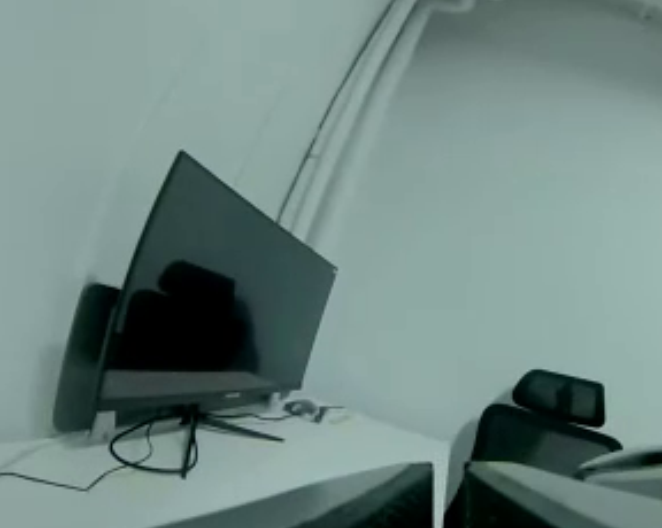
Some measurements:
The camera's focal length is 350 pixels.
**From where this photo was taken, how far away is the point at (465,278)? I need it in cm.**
131.9 centimetres

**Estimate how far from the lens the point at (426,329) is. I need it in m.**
1.319 metres

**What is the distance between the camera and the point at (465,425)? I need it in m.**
1.181 metres

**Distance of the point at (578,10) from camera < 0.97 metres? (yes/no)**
no

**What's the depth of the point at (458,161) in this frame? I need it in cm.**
145.9 centimetres

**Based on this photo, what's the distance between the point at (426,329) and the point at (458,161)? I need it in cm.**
77.0 centimetres

